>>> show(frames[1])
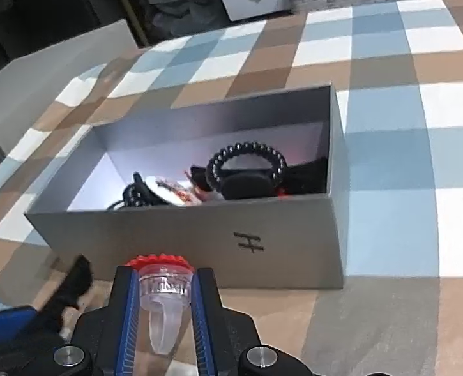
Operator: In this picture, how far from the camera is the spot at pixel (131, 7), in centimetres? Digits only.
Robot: 193.4
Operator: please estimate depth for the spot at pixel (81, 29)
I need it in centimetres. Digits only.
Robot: 192.3
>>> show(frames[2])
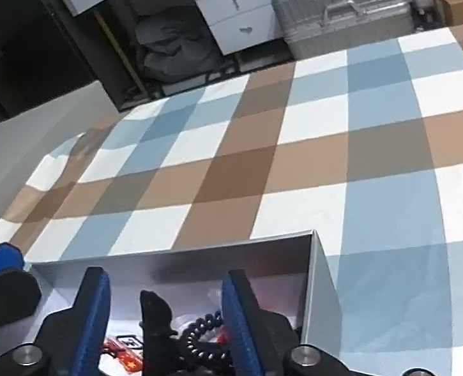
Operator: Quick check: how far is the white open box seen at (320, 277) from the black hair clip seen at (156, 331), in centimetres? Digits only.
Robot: 8.8
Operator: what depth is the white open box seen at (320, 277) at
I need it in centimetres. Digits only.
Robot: 15.1
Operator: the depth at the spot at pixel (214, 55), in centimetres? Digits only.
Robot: 179.8
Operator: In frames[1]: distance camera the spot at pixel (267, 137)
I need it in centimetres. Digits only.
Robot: 25.6
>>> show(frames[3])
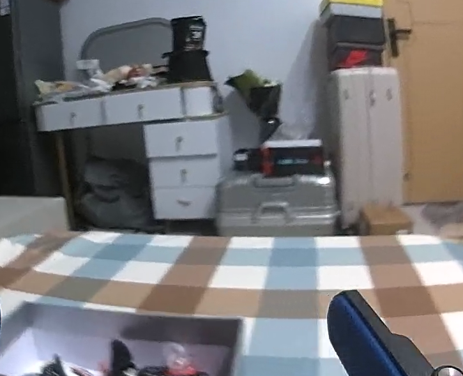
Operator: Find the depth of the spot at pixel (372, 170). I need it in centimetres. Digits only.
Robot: 161.1
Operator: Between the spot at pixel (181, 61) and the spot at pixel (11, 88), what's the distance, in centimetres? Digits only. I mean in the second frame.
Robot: 116.2
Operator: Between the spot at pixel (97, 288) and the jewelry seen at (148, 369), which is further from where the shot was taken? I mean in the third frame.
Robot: spot at pixel (97, 288)
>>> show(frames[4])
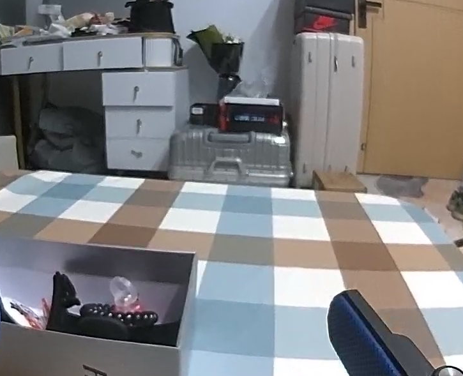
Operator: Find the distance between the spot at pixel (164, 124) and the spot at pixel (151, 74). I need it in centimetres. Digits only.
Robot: 23.2
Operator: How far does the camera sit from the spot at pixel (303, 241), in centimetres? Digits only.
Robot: 41.7
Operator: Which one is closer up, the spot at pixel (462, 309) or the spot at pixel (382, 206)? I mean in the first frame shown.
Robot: spot at pixel (462, 309)
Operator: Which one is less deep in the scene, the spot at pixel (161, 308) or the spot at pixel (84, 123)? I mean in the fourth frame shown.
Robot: spot at pixel (161, 308)
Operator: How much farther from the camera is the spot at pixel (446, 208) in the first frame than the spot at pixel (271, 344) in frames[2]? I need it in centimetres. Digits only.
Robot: 11.7
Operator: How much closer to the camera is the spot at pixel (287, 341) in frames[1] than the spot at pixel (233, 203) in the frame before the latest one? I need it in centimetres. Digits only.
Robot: 136.1
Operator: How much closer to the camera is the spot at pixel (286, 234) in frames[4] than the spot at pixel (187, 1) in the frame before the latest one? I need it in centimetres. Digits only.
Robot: 161.1
